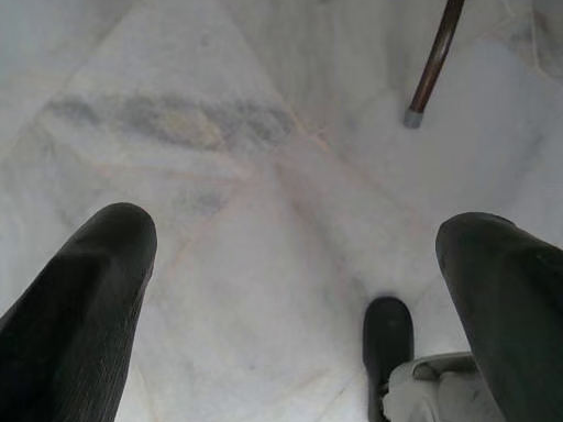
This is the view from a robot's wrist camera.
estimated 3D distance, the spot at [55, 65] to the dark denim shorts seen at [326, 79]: not visible
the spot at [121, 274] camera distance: 0.079 m
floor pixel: [187, 218]
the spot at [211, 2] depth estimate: 0.687 m
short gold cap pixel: not in view
